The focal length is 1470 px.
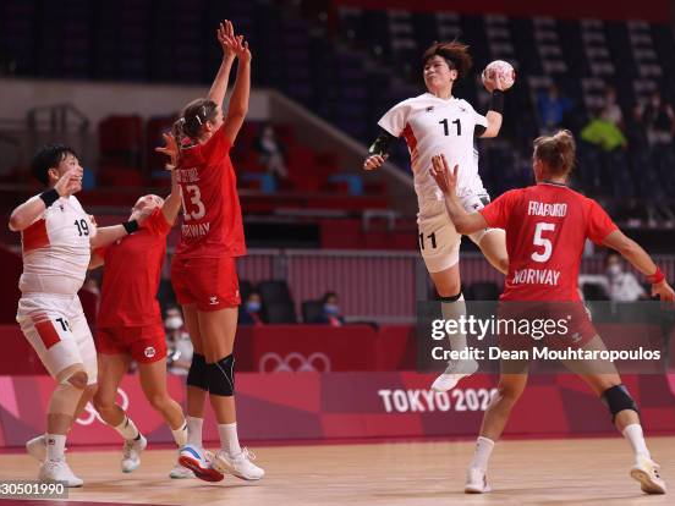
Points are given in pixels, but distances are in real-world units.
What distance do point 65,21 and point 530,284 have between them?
19.2 m

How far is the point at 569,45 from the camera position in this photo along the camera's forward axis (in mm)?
31491

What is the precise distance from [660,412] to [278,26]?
14.3 m

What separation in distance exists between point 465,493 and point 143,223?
11.7ft

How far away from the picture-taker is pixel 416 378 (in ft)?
55.2

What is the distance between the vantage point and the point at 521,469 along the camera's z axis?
37.9 ft

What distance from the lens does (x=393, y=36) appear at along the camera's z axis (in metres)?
30.1

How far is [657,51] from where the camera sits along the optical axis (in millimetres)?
32193

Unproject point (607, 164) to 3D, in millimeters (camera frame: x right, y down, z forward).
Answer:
(4784, -1573, 26024)

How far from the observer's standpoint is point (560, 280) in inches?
367

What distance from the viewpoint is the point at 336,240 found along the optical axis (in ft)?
75.3

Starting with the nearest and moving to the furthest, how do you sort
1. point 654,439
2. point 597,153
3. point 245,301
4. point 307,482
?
point 307,482, point 654,439, point 245,301, point 597,153

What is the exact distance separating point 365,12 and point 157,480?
2103cm

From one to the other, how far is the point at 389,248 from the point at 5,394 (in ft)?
30.0

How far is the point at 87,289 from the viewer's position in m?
18.2

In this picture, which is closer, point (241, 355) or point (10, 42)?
point (241, 355)

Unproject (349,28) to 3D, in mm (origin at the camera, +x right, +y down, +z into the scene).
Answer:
(240, -4633, 30327)

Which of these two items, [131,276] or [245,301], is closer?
[131,276]

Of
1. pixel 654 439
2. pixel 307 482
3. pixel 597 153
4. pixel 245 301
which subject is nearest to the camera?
pixel 307 482

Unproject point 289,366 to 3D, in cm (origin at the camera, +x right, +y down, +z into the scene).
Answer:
(-59, 139, 1808)

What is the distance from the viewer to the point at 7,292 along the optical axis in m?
19.4

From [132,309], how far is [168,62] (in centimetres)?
1661

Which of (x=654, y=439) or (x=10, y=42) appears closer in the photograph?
(x=654, y=439)
